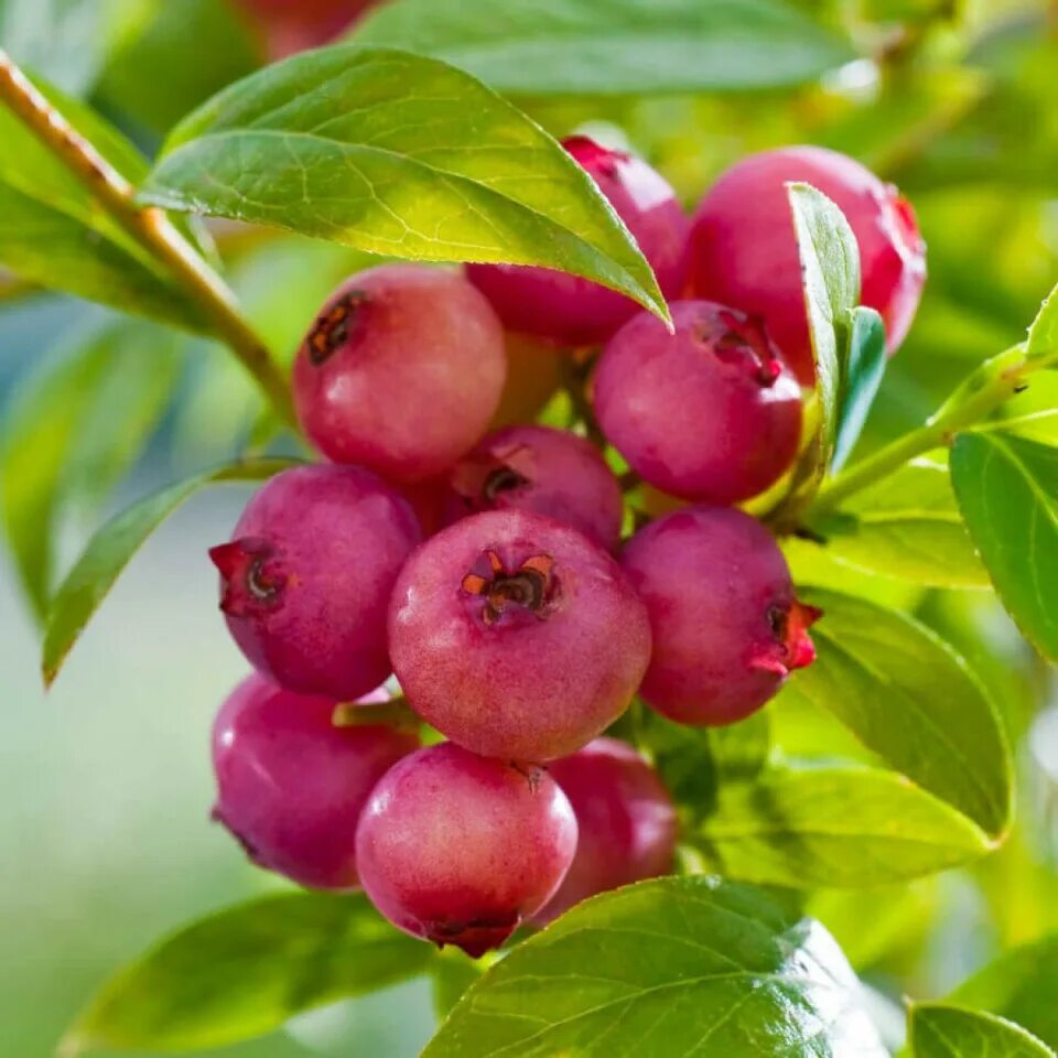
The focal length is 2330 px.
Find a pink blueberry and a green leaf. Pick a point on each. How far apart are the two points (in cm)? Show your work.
Pink blueberry: pixel (517, 636), depth: about 11.7 cm
Green leaf: pixel (398, 170), depth: about 12.5 cm
Difference across the image: about 2.5 cm
Depth difference = 12.5 - 11.7 = 0.8 cm
Straight-line distance = sqrt(difference across the image^2 + depth difference^2) = sqrt(2.5^2 + 0.8^2) = 2.6 cm
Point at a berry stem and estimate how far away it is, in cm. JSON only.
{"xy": [935, 427], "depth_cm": 13.0}
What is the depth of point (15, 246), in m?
0.154
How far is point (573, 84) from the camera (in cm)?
16.8
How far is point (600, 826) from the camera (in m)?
0.135
